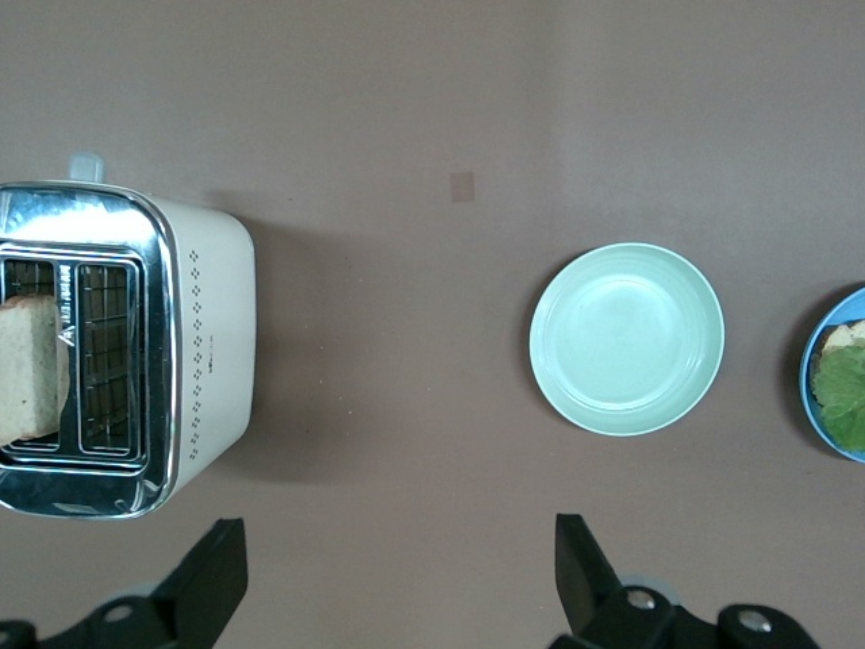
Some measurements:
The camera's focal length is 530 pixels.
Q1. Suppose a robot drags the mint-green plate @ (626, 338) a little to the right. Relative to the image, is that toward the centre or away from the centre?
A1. away from the centre

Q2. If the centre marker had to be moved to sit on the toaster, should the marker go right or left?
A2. left

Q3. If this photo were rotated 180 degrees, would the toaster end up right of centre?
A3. yes

